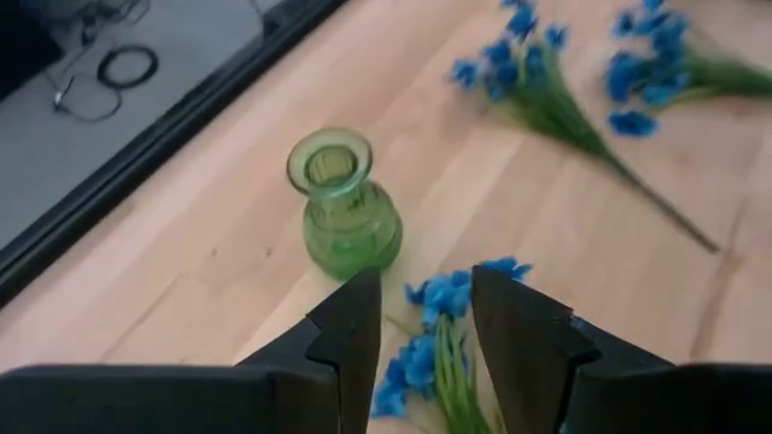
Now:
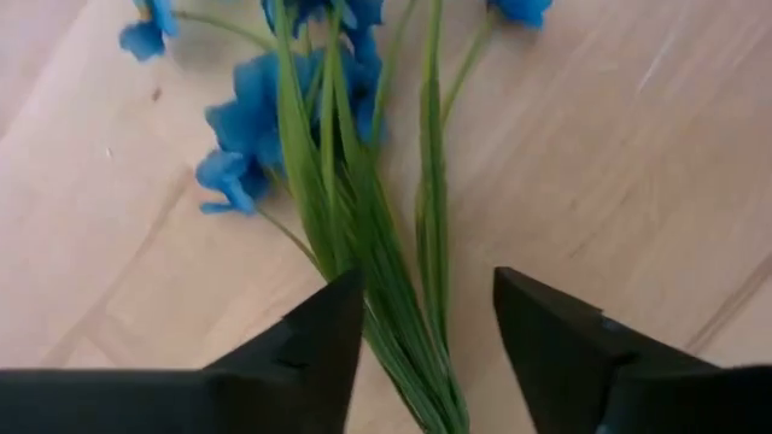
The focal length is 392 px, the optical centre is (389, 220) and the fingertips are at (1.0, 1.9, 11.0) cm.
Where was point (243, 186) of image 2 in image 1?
[400, 399]
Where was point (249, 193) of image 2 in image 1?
[405, 404]
